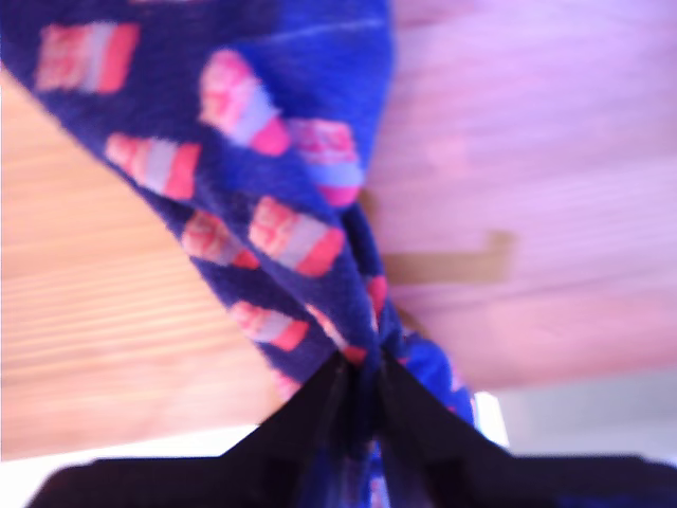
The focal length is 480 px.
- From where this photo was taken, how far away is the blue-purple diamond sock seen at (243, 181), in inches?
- 4.4 inches
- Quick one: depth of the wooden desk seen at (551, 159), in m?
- 0.131 metres
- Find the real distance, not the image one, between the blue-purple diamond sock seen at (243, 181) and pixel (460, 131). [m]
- 0.059 metres
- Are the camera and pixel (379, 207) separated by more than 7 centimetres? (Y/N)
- Y
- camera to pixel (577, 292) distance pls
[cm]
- 15.5 centimetres
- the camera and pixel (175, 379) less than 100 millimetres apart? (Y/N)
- N
